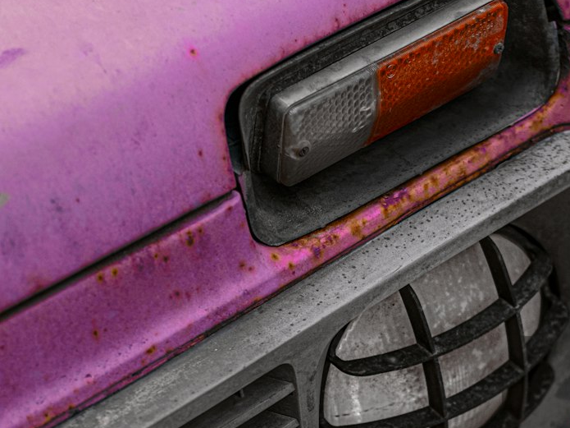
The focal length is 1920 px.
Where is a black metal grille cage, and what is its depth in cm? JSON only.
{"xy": [445, 407], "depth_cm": 112.4}
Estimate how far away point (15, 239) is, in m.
0.935
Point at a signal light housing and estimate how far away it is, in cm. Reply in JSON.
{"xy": [384, 85], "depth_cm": 102.8}
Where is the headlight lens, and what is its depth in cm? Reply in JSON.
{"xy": [443, 363], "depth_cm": 112.7}
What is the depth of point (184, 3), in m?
0.986
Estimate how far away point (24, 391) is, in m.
0.952
